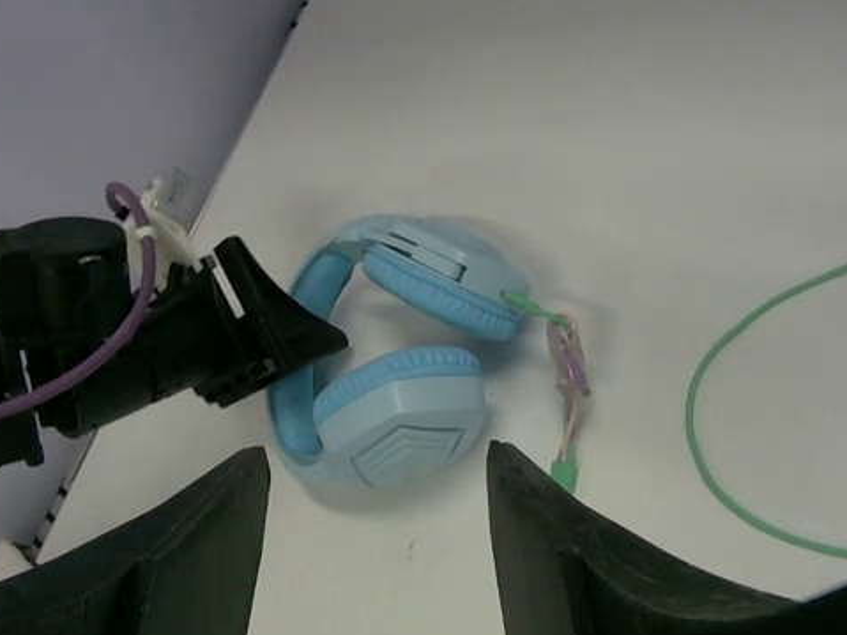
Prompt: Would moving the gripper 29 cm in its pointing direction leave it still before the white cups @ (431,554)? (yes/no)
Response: I can't tell, because I don't see any white cups.

Prompt: Give a pixel on any ear cups, and its distance along the optical axis in cm.
Response: (400,416), 37.2 cm

